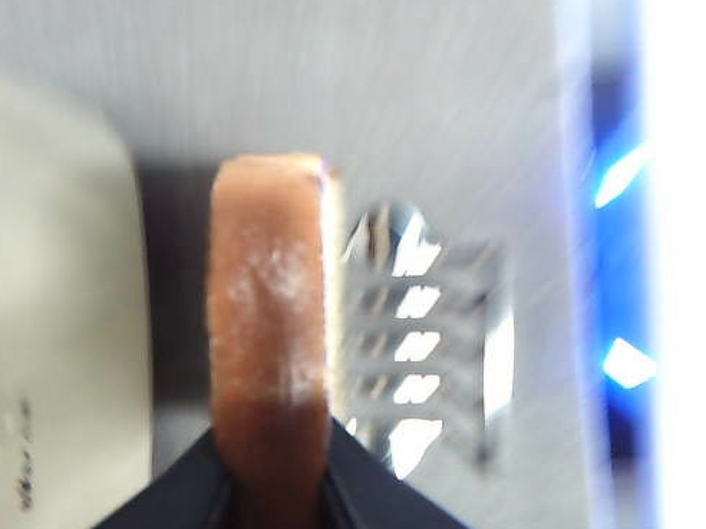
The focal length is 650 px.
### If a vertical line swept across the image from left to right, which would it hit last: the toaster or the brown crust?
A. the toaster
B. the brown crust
B

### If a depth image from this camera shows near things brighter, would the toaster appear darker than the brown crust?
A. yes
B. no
A

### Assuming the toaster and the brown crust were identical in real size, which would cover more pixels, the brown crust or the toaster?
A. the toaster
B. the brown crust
B

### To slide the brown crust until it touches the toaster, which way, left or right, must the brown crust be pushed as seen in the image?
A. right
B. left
B

